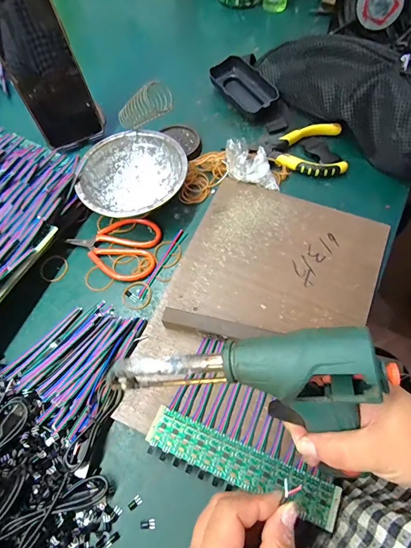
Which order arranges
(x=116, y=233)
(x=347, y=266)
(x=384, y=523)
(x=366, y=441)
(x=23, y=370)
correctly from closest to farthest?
(x=366, y=441) < (x=384, y=523) < (x=23, y=370) < (x=347, y=266) < (x=116, y=233)

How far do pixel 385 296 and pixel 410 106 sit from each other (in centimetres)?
79.5

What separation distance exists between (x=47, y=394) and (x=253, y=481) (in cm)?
20.1

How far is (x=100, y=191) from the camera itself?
1.358ft

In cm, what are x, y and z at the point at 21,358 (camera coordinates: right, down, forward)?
(-18.7, 8.7, 33.1)

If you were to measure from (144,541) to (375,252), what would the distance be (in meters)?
0.349

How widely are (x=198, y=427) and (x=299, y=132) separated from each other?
0.374 meters

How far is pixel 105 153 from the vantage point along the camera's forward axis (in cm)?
41.8

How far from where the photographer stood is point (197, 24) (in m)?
0.744

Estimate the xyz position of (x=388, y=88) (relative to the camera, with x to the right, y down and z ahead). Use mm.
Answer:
(206, -208, 382)

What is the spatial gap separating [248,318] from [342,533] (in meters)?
0.190

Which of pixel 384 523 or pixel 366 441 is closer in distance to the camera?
pixel 366 441

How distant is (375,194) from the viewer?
0.407 m

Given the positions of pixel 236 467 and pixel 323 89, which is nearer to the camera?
pixel 236 467

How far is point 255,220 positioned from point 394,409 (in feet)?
0.798

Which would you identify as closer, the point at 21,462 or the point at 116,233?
the point at 21,462

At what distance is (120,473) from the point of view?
28.2 centimetres

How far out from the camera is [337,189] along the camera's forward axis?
41.4 centimetres

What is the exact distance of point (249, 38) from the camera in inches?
23.93

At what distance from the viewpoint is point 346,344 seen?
0.180 m

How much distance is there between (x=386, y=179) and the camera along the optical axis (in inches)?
16.29

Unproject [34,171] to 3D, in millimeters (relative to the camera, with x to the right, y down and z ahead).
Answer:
(-203, -121, 395)

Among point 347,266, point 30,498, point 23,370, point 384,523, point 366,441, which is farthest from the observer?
point 347,266
